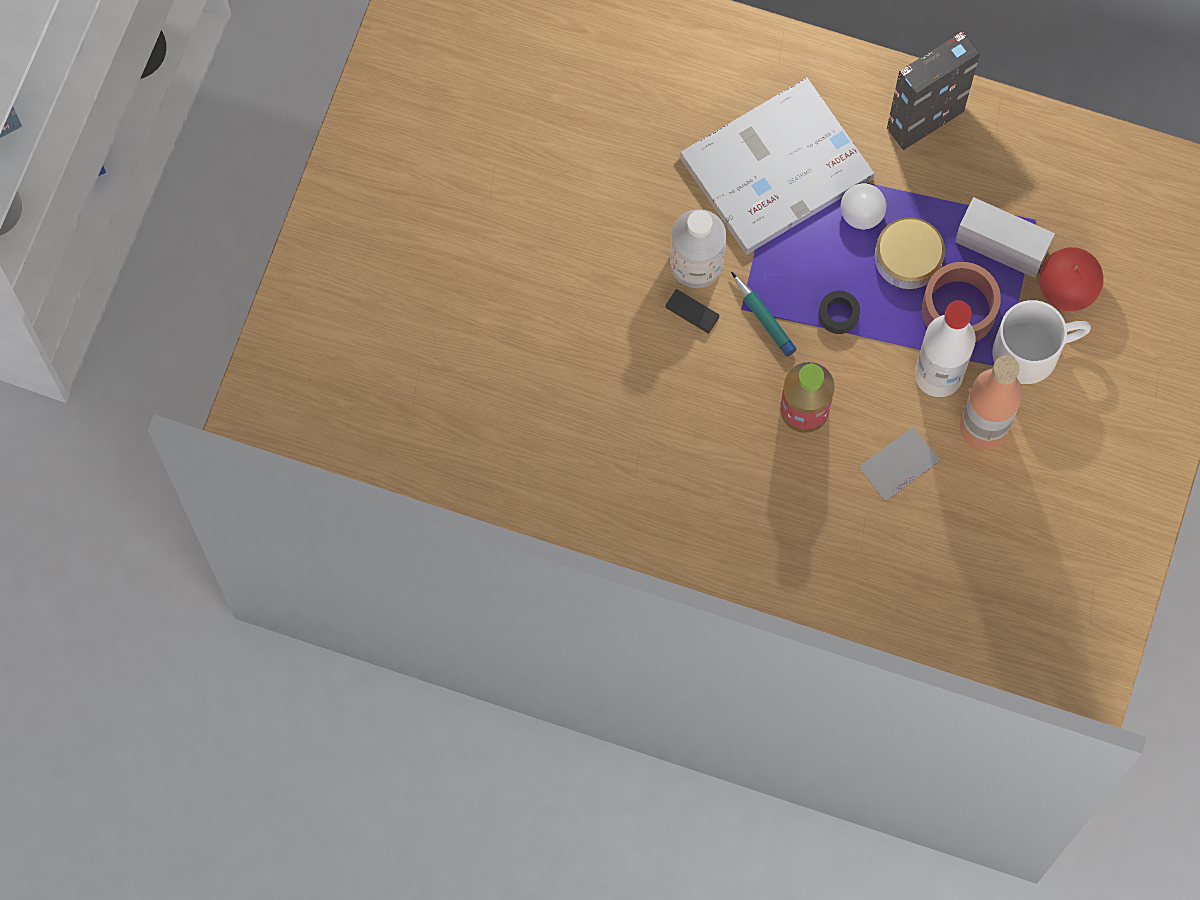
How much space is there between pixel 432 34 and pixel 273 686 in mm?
1013

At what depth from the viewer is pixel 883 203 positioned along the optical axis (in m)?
4.00

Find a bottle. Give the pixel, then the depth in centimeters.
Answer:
(697, 248), 390.8 centimeters

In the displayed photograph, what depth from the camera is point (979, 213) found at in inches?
156.46

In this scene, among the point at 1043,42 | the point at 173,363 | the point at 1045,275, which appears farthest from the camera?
the point at 173,363

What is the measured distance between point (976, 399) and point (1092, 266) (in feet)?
0.86

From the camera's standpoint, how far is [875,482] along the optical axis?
394.0cm

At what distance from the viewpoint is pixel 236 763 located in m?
4.54

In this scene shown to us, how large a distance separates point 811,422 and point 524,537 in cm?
43.4

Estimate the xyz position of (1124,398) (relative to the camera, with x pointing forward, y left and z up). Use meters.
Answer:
(3.972, -0.646, 0.063)

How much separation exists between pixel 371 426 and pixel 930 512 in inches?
27.25

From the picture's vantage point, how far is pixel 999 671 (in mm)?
3873

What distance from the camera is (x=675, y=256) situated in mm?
3949

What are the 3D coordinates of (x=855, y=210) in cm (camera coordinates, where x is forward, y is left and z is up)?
(398.7, -31.6, 29.6)

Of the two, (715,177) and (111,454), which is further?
(111,454)

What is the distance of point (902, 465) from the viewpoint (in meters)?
3.95

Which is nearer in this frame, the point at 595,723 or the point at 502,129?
the point at 502,129

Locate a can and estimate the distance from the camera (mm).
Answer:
(909, 252), 3987 mm

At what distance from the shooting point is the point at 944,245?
399.4 cm
